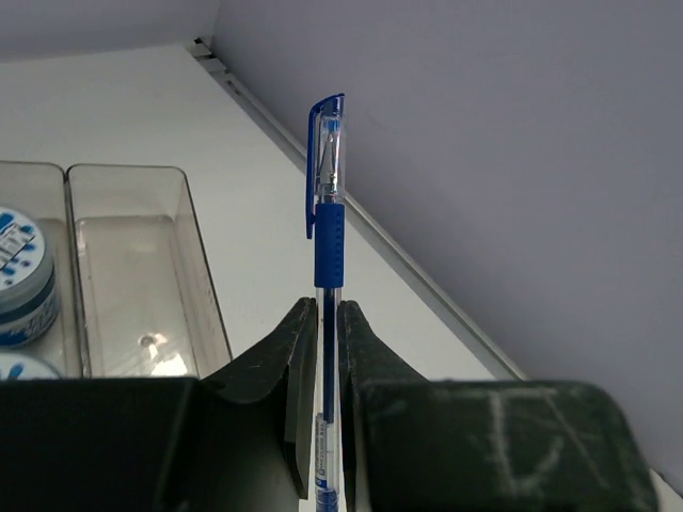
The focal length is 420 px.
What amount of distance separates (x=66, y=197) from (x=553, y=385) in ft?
1.02

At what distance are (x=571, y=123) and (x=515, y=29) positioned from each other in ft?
0.29

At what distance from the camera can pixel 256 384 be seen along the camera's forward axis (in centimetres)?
7.4

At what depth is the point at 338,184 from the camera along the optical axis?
5.53 inches

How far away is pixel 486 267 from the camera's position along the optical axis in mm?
450

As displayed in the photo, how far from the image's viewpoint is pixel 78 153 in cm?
35.4

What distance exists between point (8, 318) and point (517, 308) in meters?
0.43

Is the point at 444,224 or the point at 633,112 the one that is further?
the point at 444,224

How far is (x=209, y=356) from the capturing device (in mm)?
308

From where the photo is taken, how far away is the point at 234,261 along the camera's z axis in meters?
0.36

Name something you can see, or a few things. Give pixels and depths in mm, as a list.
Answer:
- blue-white roll (21, 277): 216 mm
- thin blue pen (328, 245): 140 mm

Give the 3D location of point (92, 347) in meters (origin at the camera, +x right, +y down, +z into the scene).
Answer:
(-0.170, 0.057, 0.279)

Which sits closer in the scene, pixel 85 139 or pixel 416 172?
pixel 85 139

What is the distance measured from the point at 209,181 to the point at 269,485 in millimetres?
374

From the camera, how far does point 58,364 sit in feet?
0.87

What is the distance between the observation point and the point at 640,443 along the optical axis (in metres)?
0.43

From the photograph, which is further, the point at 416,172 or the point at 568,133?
the point at 416,172

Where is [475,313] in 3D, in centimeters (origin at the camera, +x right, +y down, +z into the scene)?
(15.2, 5.9, 48.5)
